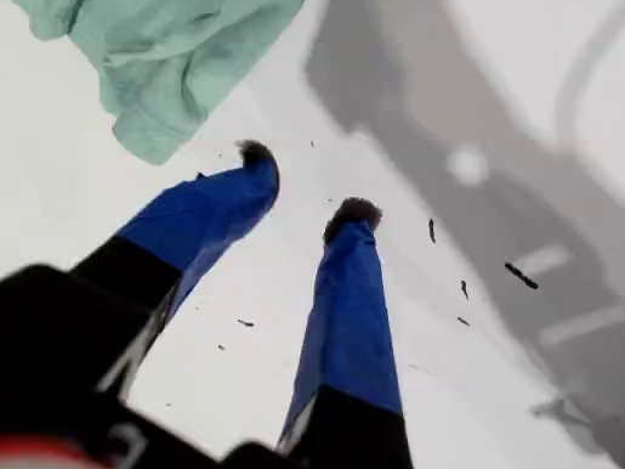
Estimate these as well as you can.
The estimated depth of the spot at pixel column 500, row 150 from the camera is 0.217 m.
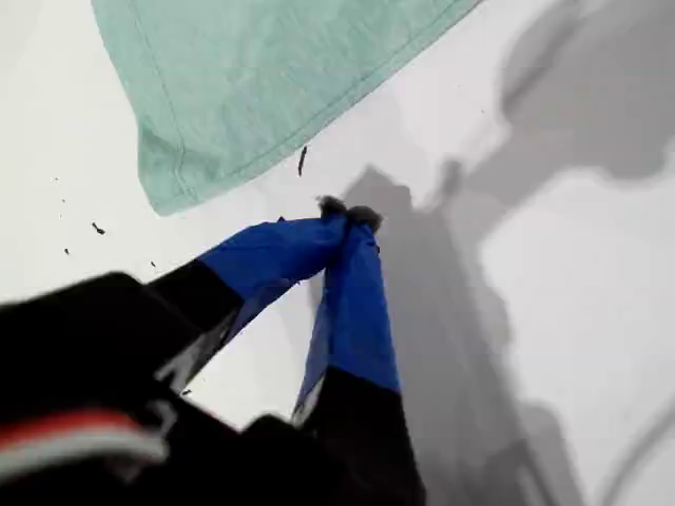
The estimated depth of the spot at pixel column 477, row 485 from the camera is 0.177 m.
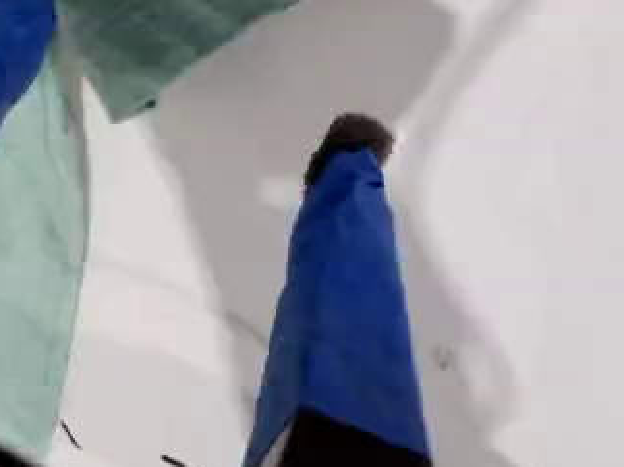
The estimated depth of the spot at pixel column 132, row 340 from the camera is 0.288 m.
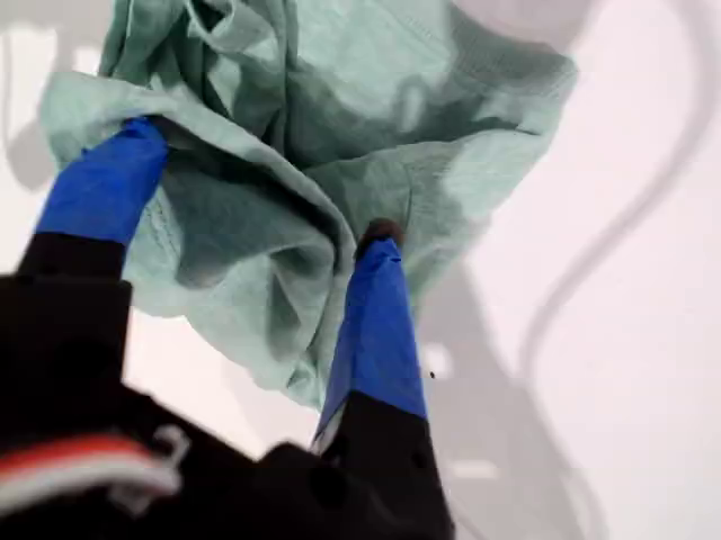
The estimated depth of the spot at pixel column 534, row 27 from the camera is 0.192 m.
